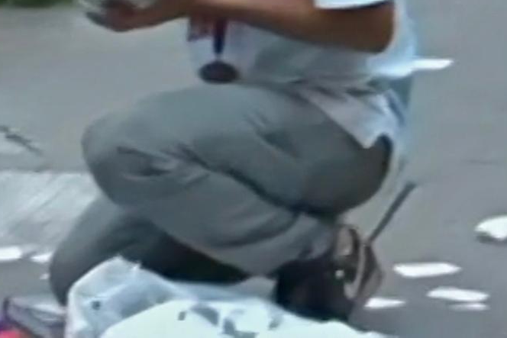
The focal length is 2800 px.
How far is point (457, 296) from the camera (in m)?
5.629
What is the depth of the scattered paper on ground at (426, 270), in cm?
582.4
